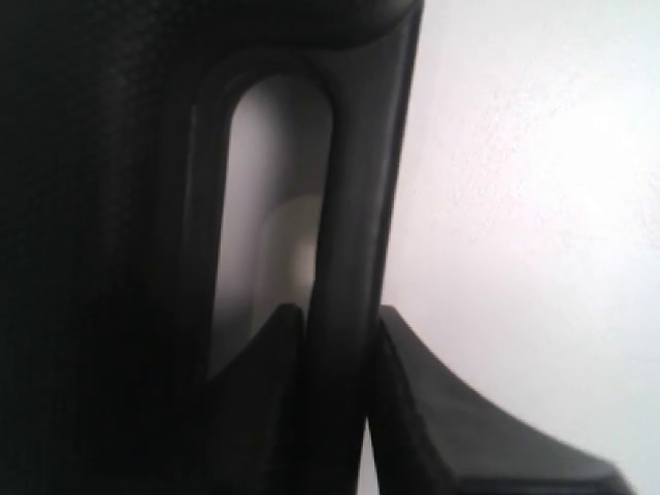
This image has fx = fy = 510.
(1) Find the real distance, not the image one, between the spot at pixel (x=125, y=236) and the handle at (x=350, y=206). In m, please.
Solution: ~0.049 m
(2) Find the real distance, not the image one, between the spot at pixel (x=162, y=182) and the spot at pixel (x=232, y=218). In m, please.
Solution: ~0.028 m
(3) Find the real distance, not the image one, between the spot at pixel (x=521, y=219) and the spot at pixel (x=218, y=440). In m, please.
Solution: ~0.100 m
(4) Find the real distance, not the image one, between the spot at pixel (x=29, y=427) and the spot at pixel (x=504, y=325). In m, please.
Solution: ~0.116 m
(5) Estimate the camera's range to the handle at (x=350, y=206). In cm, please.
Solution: Around 9.4 cm.
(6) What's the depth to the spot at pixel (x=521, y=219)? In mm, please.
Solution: It's 134 mm away.
